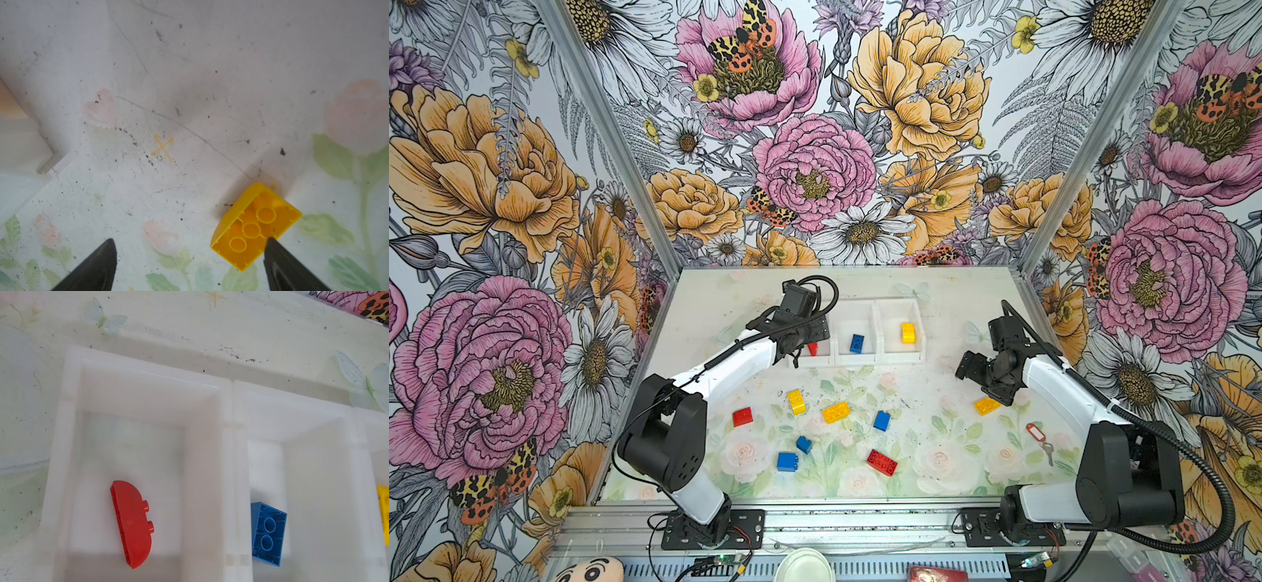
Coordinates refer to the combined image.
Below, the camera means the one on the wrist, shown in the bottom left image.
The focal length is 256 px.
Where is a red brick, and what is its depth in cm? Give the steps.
Pixel: (132, 523)
Endpoints: (118, 526), (147, 519)
Span in the image = √((147 − 118)² + (526 − 519)²) = 30 px
Real span ≈ 2.2 cm
Distance from the camera = focal length × real span ÷ span in the image = 256 × 2.2 ÷ 30 = 18.8 cm
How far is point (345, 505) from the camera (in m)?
0.215
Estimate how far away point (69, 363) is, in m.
0.164
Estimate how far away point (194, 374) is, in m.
0.189
